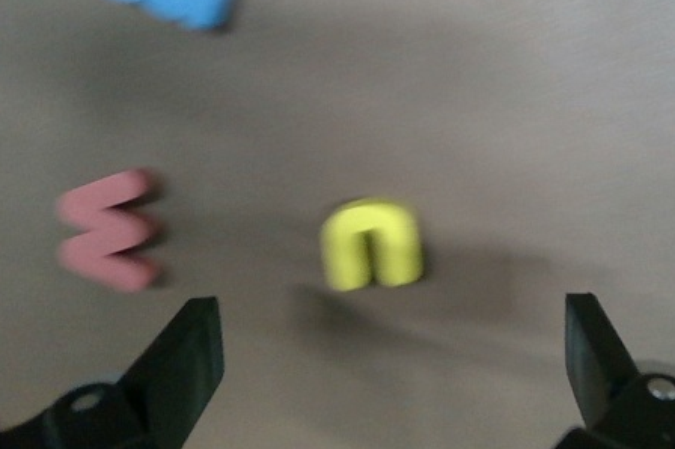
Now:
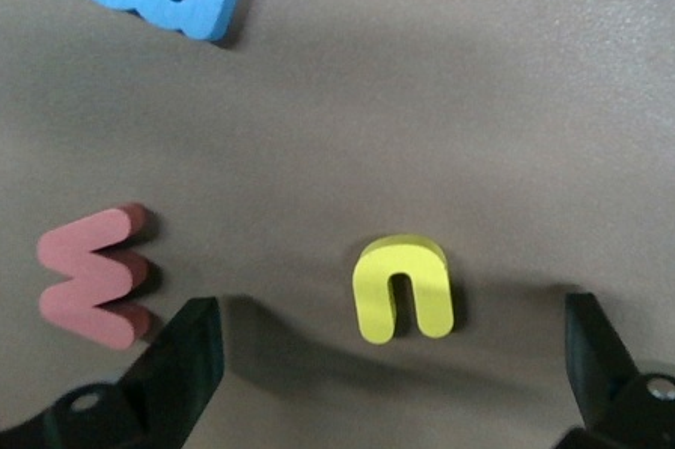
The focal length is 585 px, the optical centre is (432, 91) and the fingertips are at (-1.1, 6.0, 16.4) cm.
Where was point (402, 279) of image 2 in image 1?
[372, 235]
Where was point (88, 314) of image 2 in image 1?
[100, 262]
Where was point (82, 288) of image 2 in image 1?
[95, 240]
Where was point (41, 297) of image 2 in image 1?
[59, 248]
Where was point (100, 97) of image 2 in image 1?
[113, 76]
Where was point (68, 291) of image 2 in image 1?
[83, 243]
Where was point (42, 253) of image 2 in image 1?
[62, 210]
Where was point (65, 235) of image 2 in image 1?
[82, 195]
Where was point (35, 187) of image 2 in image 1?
[57, 153]
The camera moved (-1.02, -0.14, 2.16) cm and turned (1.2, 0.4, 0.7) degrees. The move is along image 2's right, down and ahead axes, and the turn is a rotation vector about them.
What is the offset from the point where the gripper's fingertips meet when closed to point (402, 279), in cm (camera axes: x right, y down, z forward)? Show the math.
Same point in image 1: (372, 235)
Lens distortion: small
Corrected for the turn = (372, 235) rotated by (-1.2, -0.4, -0.7) degrees = (369, 249)
Disparity in x = 369 − 402 = -33 px
Pixels from centre = 369 − 432 = -63 px
Depth = (focal length × move right − pixels from centre × move ahead) / disparity = (585 × (-1.02) − (-63) × 2.16) / (-33) = (-596.7 − (-136.08)) / (-33) = -460.62 / (-33) = 14.0 cm
Right of the camera = (x − centre x) × depth / focal length = (402 − 432) × 14.0 / 585 = -0.7 cm
Down from the camera = (y − centre y) × depth / focal length = (279 − 91) × 14.0 / 585 = 4.5 cm
From the fingertips = (right, down, depth) − fingertips = (-0.7, 4.5, 14.0) − (-1.1, 6.0, 16.4) = (0.4, -1.5, -2.4) cm
Between the fingers? maybe
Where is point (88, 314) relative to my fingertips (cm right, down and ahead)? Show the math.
Same point in image 1: (100, 262)
Lens distortion: small
Corrected for the turn = (100, 262) rotated by (-1.2, -0.4, -0.7) degrees = (95, 280)
Disparity in y = 280 − 314 = -34 px
Pixels from centre = 280 − 91 = 189 px
Depth = (focal length × move down − pixels from centre × move ahead) / disparity = (585 × (-0.14) − 189 × 2.16) / (-34) = (-81.9 − 408.24) / (-34) = -490.14 / (-34) = 14.4 cm
Right of the camera ≈ -8.6 cm
Down from the camera ≈ 5.6 cm
From the fingertips = (right, down, depth) − fingertips = (-8.6, 5.6, 14.4) − (-1.1, 6.0, 16.4) = (-7.5, -0.4, -2.0) cm
Between the fingers? no
